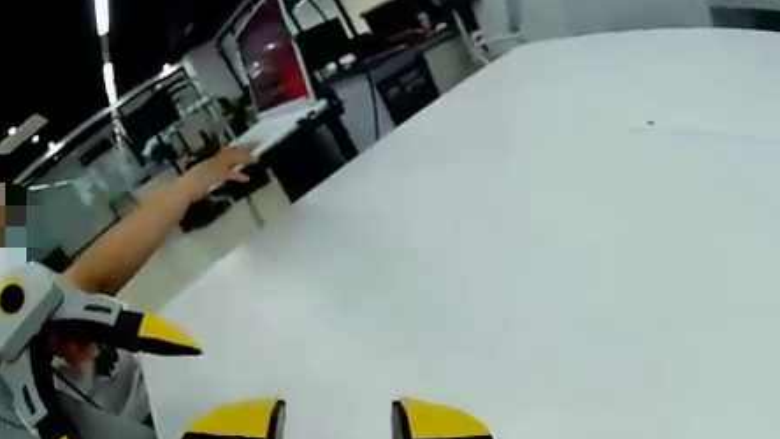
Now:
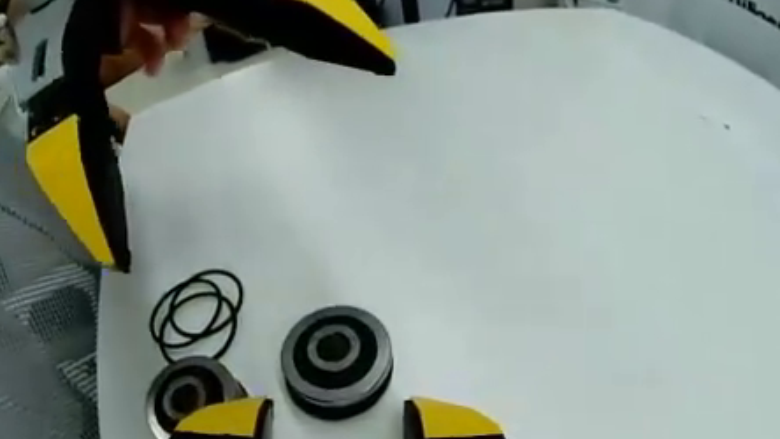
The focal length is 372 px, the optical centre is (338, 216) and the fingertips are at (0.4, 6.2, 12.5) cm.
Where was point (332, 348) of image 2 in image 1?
out of view
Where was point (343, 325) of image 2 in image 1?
out of view
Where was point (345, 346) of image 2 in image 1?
out of view
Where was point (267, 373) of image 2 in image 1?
out of view
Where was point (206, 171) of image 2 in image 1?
[228, 373]
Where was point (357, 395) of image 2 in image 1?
out of view
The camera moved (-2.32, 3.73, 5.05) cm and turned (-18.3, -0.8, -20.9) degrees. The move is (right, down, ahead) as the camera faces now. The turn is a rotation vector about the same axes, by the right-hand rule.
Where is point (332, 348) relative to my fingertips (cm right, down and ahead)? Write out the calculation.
Match in image 1: out of view, so can't triangulate
Depth: about 13.1 cm
Right of the camera: about -0.2 cm
Down from the camera: about 4.8 cm
From the fingertips = (right, down, depth) - fingertips = (-0.2, 4.8, 13.1) - (0.4, 6.2, 12.5) = (-0.6, -1.4, 0.6) cm
Would the fingertips close on that exact spot? maybe
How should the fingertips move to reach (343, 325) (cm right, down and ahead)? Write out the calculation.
Match in image 1: out of view, so can't triangulate
Depth: about 13.7 cm
Right of the camera = (x - centre x) * depth / focal length = (343 - 338) * 13.7 / 372 = 0.2 cm
Down from the camera = (y - centre y) * depth / focal length = (325 - 216) * 13.7 / 372 = 4.0 cm
From the fingertips = (right, down, depth) - fingertips = (0.2, 4.0, 13.7) - (0.4, 6.2, 12.5) = (-0.2, -2.2, 1.2) cm
Would the fingertips close on that exact spot? no
